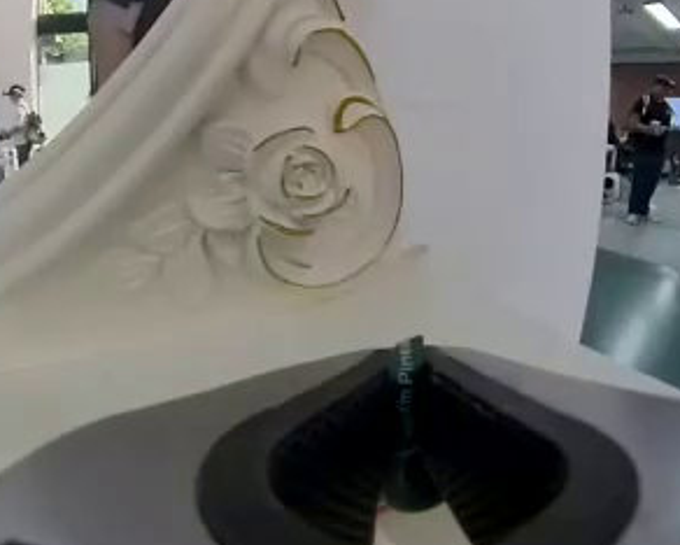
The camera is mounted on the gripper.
Prompt: What is the depth value of the surface at [271, 229]?
a: 4.9 in
b: 8.6 in
Response: b

Prompt: distance the thin dark makeup pencil at [408, 371] and the surface at [268, 362]
a: 10.1 in
b: 5.5 in
Response: b

Prompt: How far back from the lens is the thin dark makeup pencil at [408, 371]?
a: 8.9 in
b: 1.9 in
c: 0.9 in
d: 4.1 in
Response: d

Prompt: Camera-to-surface at [613, 264] range?
a: 138.7 in
b: 79.0 in
Response: b

